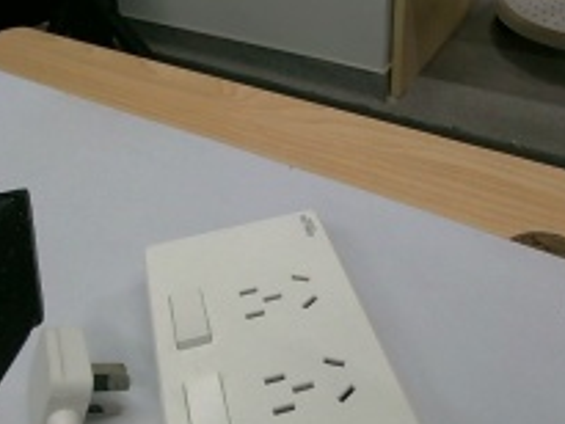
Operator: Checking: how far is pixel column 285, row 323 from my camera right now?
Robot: Estimated at 24.5 cm.
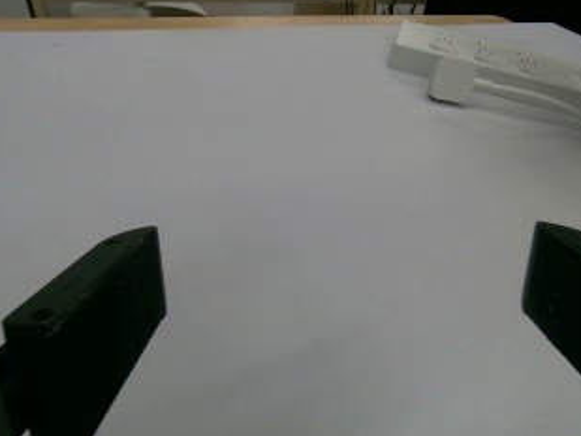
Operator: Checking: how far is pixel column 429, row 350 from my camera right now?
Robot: Estimated at 18.2 cm.
